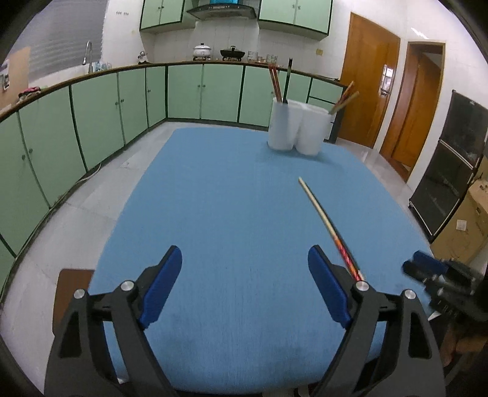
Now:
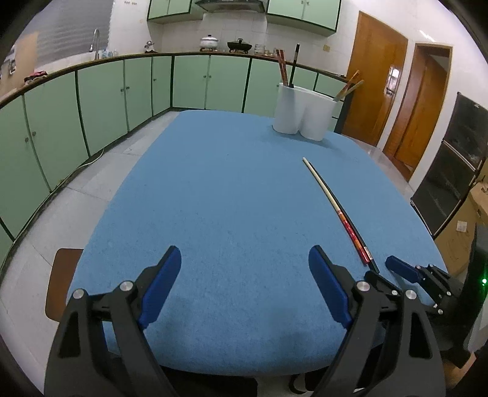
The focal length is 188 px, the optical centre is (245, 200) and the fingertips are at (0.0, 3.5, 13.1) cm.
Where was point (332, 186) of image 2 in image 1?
[325, 206]
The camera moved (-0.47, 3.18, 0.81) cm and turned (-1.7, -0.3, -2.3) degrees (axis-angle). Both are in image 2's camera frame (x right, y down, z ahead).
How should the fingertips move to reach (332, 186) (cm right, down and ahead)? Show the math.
In image 1: (325, 206)
Lens distortion: too large to triangulate
Depth by eye ≈ 30.3 cm
Right of the camera ≈ 15.3 cm
Down from the camera ≈ -2.4 cm
Offset = (right, down, depth) - fingertips = (15.3, -2.4, 30.3) - (0.0, 3.5, 13.1) = (15.3, -5.9, 17.2) cm
Would closing now pinch that exact spot? no
